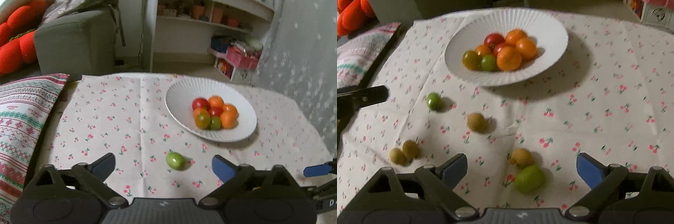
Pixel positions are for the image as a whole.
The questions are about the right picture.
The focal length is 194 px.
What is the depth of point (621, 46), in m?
0.330
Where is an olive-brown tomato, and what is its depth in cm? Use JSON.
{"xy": [470, 60], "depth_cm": 28.0}
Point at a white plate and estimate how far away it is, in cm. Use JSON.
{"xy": [557, 49], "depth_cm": 28.2}
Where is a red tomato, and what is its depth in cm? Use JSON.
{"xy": [493, 39], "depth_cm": 31.5}
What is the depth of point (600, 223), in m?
0.048
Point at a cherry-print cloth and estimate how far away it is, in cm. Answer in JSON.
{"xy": [627, 103], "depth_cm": 25.7}
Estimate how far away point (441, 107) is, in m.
0.297
